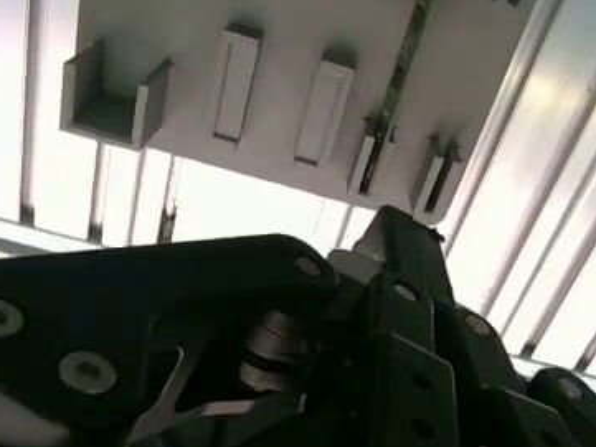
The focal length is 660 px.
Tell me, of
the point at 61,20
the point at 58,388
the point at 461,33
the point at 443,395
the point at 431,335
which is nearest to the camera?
the point at 58,388

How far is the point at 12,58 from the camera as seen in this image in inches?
13.95

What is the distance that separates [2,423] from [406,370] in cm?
5.3

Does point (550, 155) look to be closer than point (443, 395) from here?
No

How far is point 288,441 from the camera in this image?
0.081 metres

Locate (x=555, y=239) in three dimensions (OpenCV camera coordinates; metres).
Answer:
(0.151, 0.009, 0.371)

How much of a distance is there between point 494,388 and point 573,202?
0.944 feet

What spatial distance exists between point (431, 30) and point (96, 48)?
16.1 centimetres

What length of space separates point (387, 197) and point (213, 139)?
0.318ft

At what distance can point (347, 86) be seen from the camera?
1.064ft

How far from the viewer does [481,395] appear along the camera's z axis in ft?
0.343

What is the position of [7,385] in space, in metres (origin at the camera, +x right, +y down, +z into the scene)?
(-0.031, 0.017, 0.070)

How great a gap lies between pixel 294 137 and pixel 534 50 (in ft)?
0.421

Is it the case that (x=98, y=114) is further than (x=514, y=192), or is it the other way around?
(x=514, y=192)

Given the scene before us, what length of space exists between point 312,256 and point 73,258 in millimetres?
44

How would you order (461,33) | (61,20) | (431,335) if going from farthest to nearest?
(61,20) → (461,33) → (431,335)

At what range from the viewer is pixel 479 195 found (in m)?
0.363

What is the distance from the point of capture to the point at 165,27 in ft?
1.087

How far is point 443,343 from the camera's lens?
0.124 meters

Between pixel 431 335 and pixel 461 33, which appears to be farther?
pixel 461 33

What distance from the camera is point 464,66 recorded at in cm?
32.5

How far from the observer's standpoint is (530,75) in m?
0.330

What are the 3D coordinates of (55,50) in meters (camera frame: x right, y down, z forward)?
(-0.121, -0.087, 0.350)
